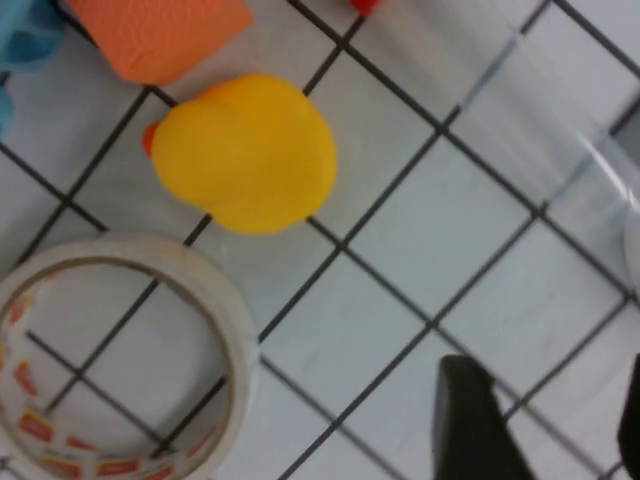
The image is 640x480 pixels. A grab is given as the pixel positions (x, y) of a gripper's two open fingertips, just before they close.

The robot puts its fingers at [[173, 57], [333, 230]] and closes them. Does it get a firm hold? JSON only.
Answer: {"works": false, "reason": "blocked"}

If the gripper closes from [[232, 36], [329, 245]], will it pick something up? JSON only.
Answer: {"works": false, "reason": "blocked"}

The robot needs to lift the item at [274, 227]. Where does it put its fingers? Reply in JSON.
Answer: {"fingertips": [[164, 189], [353, 106]]}

